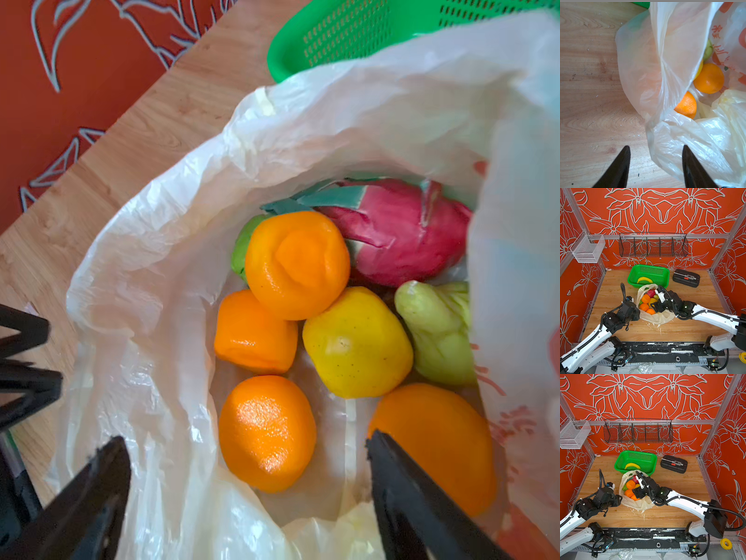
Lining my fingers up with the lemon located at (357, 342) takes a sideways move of 7.4 cm to the right.
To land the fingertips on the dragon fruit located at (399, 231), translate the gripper 11.0 cm to the right, 0.9 cm up and 15.1 cm forward.
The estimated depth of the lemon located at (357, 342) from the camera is 20.9 cm.
